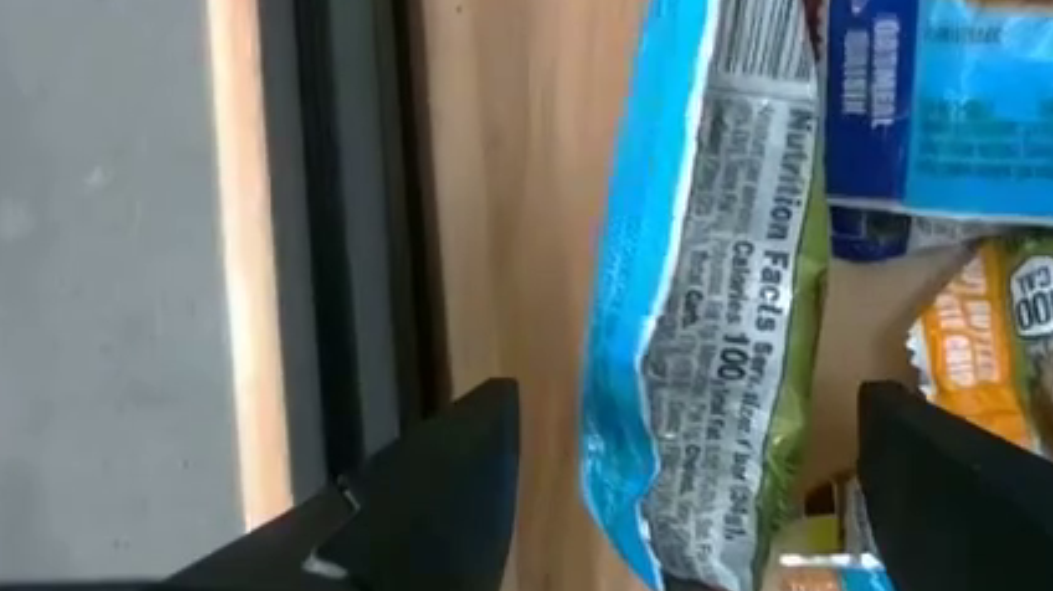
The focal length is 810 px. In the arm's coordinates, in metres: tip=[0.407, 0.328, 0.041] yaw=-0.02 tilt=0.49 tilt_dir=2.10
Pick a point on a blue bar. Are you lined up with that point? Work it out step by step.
Blue bar: at (684, 316)
Spot straight below the gripper: (689, 413)
Gap right in the picture ≈ 0.001 m
Gap up in the picture ≈ 0.013 m
Picture right, in the arm's axes = (cos(yaw), sin(yaw)) = (cos(-0.02), sin(-0.02)) = (1.000, -0.020)
Picture up, in the arm's axes = (-sin(yaw), cos(yaw)) = (0.020, 1.000)
Move = gap right × picture right + gap up × picture up = 0.001 × (1.000, -0.020) + 0.013 × (0.020, 1.000) = (0.001, 0.013) m
Target = tip + move = (0.407, 0.328) + (0.001, 0.013) = (0.408, 0.341) m
Distance to move = √(0.001² + 0.013²) = 0.013 m
Lined up (within 0.02 m)? 0.013 < 0.02, so yes
